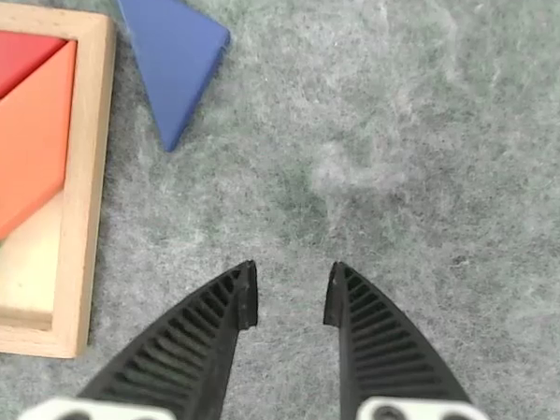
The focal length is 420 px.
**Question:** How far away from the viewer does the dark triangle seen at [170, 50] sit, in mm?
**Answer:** 148 mm or so.

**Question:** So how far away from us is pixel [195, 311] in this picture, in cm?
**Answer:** I'd say 10.4 cm.

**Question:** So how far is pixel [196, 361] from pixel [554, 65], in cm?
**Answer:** About 15.9 cm, straight-line.

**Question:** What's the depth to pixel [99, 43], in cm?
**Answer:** 14.7 cm.

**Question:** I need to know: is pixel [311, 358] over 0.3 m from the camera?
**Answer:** nope

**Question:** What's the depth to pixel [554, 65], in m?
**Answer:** Roughly 0.155 m.

